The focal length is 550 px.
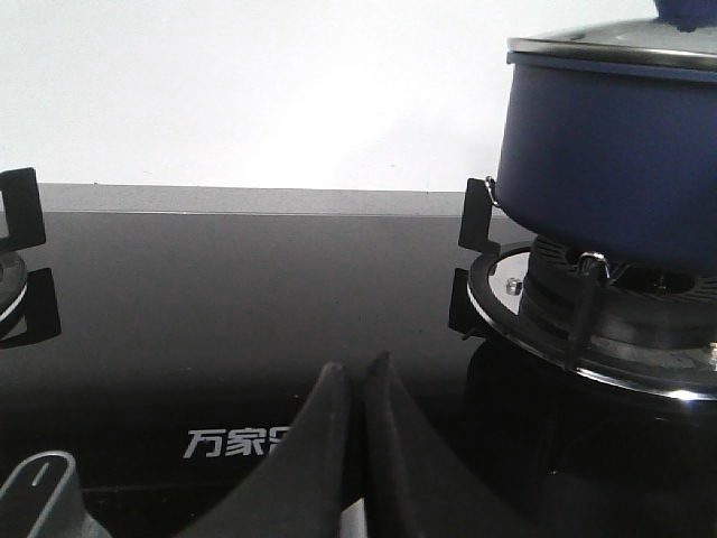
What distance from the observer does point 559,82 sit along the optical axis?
24.7cm

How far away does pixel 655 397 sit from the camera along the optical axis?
26.1 cm

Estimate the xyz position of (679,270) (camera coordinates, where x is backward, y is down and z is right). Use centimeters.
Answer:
(-24.2, 1.0, 13.9)

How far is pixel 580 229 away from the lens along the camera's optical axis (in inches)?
10.04

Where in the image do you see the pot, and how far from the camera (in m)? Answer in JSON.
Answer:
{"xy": [616, 157], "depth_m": 0.236}

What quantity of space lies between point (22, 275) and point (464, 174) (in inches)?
15.93

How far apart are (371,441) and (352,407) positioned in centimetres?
1.7

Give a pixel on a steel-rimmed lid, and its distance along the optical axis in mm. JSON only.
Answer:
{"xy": [611, 50], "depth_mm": 223}

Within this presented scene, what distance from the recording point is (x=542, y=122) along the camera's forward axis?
10.31 inches

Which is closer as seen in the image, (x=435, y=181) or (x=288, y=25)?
(x=288, y=25)

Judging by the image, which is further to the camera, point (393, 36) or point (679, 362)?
point (393, 36)

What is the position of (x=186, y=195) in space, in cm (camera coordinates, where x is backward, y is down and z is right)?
(-51.3, -4.7, -16.0)

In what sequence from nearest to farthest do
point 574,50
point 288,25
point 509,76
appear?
1. point 574,50
2. point 288,25
3. point 509,76

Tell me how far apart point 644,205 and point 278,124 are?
36.7cm

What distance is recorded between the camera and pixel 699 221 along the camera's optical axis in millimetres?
230

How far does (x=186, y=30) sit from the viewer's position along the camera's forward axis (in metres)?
0.486

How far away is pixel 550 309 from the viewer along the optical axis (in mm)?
302

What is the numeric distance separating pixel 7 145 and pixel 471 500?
0.567 m

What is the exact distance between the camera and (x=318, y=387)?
0.320 ft
